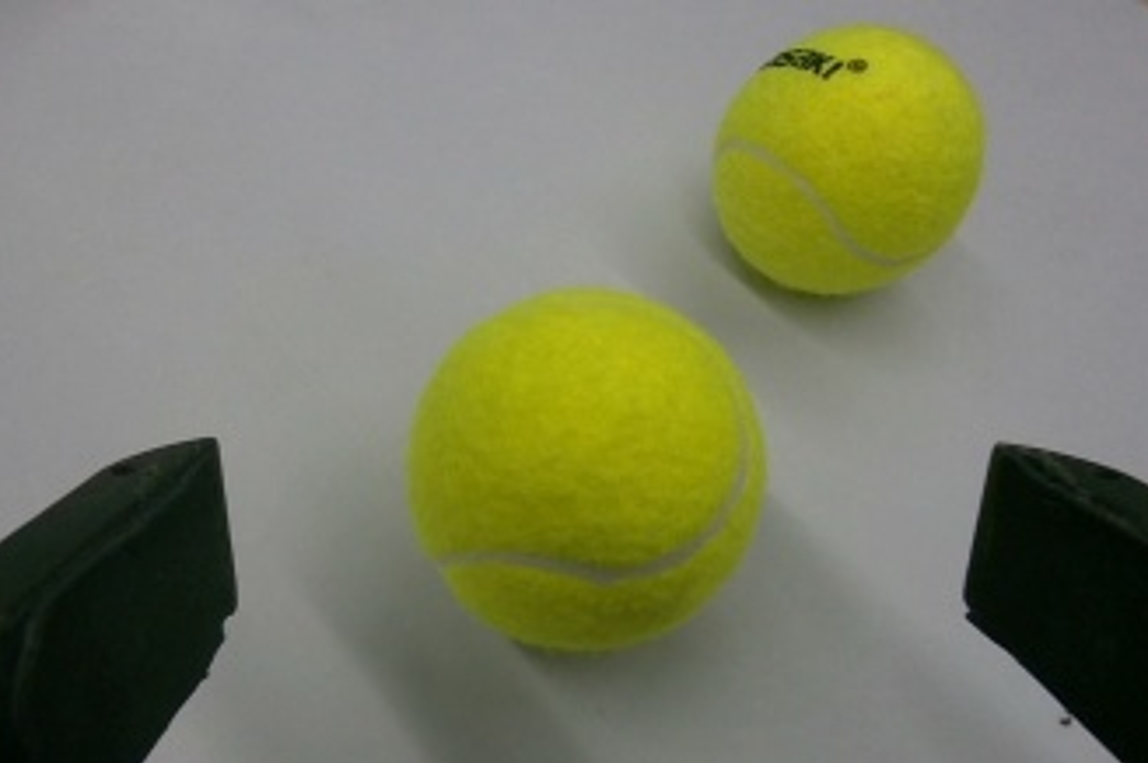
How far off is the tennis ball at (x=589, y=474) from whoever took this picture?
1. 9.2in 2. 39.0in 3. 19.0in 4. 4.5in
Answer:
4.
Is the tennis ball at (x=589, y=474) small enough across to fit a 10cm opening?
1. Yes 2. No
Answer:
1.
